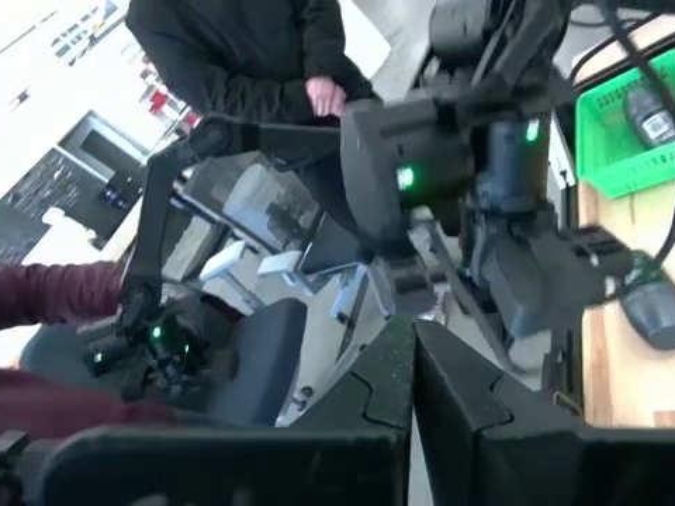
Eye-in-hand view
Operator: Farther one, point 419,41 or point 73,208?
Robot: point 73,208
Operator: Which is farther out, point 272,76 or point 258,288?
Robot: point 258,288
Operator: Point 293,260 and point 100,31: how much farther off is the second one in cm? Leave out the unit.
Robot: 302
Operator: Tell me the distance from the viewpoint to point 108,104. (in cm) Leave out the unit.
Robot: 485
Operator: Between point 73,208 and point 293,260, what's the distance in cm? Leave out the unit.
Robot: 373
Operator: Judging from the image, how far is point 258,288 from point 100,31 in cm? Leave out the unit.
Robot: 440
